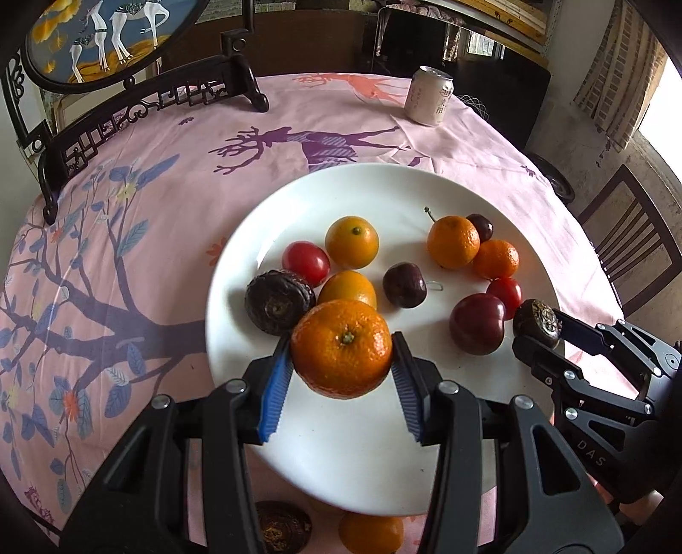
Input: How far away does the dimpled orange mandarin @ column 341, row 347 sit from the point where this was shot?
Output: 98 mm
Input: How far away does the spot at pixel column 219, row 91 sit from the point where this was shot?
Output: 316 mm
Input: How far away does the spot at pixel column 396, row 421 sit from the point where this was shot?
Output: 135 mm
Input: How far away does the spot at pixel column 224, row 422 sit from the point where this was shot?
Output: 59 mm
